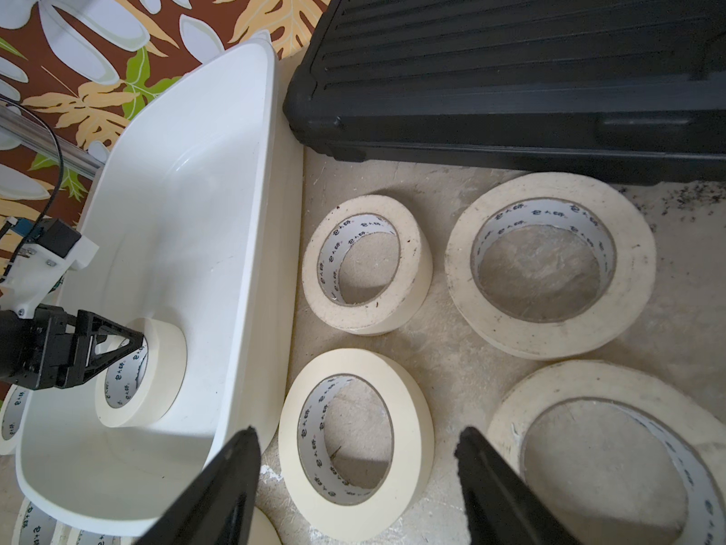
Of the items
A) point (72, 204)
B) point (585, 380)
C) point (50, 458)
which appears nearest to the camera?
point (585, 380)

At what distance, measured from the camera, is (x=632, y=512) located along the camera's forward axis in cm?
17.7

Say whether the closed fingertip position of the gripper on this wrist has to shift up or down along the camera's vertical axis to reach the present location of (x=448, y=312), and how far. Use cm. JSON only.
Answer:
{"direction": "up", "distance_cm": 2.0}

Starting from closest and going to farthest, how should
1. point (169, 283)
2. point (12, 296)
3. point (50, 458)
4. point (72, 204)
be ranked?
point (12, 296)
point (50, 458)
point (169, 283)
point (72, 204)

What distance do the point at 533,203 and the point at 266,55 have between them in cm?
31.6

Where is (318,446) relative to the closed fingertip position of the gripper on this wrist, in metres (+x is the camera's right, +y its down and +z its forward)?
(-0.035, 0.086, 0.162)

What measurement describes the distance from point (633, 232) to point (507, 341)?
9.2cm

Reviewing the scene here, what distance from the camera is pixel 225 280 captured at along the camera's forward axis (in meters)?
0.379

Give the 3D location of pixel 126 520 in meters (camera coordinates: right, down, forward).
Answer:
(-0.172, 0.168, 0.216)

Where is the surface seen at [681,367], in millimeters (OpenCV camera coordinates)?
(187, 52, 186)

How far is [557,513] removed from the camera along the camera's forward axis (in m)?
0.189

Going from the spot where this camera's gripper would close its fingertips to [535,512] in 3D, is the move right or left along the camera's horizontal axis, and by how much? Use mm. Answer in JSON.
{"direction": "right", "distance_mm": 38}

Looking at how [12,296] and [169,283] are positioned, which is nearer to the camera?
[12,296]

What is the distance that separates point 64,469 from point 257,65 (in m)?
0.469

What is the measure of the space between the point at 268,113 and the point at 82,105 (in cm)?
59.6

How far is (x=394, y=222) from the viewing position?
0.258 meters

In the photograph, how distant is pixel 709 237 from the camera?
197mm

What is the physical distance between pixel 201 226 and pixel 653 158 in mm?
478

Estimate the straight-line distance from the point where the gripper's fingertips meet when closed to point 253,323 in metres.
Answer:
0.163

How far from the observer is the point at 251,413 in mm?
232

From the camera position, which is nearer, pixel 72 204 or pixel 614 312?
pixel 614 312

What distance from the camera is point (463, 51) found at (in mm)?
229

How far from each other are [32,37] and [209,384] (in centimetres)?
62.1

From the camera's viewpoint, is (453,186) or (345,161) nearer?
(453,186)

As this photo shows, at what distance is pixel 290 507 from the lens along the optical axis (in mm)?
262

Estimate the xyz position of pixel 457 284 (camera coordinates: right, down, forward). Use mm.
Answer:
(67, 8, 220)

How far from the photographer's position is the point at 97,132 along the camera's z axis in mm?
665
